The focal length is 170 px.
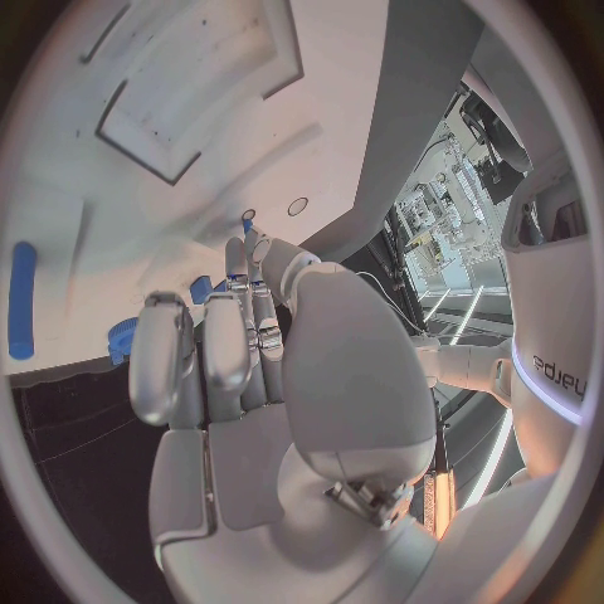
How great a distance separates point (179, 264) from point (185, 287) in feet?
0.117

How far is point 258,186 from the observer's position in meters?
0.109

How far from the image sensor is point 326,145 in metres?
0.108

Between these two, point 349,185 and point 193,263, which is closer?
point 193,263

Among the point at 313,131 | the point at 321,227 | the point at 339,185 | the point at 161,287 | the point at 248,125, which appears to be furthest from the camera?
the point at 321,227

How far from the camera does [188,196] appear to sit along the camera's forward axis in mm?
84

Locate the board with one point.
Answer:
[189,127]

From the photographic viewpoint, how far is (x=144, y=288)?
0.117m

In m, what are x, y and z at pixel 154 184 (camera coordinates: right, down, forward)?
(-0.074, -0.049, 0.063)

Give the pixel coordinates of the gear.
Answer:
(122, 337)

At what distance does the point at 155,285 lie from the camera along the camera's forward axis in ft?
0.406

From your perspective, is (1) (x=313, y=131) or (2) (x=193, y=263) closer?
(1) (x=313, y=131)

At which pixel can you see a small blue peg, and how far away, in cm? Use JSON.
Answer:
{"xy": [247, 225], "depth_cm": 12.5}

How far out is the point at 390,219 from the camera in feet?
1.878

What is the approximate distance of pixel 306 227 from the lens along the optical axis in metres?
0.211

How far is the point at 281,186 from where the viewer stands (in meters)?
0.121

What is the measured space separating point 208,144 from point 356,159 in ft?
0.457

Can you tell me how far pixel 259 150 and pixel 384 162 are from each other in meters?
0.174

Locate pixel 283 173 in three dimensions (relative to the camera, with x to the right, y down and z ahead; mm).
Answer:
(-9, -74, 110)

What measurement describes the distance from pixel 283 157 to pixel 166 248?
0.326ft
